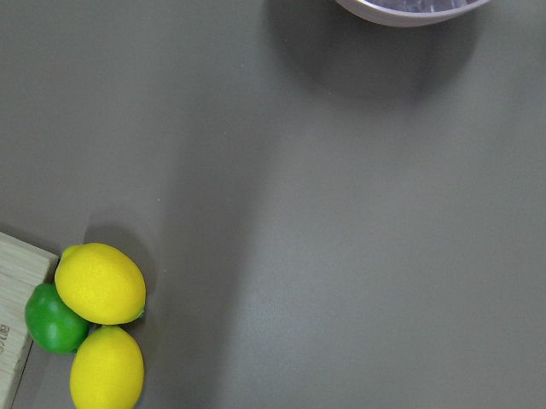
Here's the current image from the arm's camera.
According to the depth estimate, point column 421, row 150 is 14.9 in from the camera.
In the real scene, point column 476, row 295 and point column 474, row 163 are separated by 5.0 in, point to point.
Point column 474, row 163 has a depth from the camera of 14.7 in.
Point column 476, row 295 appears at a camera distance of 15.0 in.
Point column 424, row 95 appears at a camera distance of 14.7 in.
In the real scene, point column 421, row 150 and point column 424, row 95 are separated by 2.1 in, point to point.
